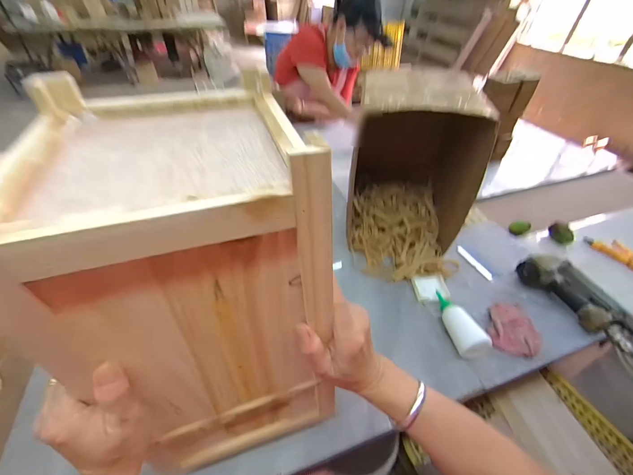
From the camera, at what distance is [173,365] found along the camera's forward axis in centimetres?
26.6

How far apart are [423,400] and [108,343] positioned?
314 millimetres

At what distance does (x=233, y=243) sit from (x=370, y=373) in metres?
0.219

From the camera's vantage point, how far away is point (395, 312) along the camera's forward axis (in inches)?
25.84

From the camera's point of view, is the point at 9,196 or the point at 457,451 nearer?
the point at 9,196

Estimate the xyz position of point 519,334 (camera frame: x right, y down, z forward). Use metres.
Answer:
(0.421, 0.201, 0.595)

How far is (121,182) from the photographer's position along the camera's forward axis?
0.203m

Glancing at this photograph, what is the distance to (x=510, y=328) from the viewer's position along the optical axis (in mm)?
603

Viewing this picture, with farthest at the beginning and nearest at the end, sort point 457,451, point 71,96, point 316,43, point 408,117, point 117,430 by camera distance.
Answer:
point 316,43
point 408,117
point 457,451
point 71,96
point 117,430

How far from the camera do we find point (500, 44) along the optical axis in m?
2.163

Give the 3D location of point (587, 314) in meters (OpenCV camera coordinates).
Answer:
(0.584, 0.167, 0.617)

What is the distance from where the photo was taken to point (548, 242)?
0.823 metres

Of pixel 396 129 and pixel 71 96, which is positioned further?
pixel 396 129

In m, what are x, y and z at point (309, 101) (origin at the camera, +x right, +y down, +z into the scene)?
(-0.030, -0.590, 1.242)

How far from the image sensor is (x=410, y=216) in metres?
0.805

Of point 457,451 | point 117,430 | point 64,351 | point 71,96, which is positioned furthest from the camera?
point 457,451

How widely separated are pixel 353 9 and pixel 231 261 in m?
1.304

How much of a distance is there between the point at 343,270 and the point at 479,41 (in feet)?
8.198

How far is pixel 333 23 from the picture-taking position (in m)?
1.153

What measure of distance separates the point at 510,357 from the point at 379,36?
113.4 centimetres

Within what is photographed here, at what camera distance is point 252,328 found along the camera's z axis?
0.272m

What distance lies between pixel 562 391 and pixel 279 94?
1431 millimetres

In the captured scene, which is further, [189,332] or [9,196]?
[189,332]
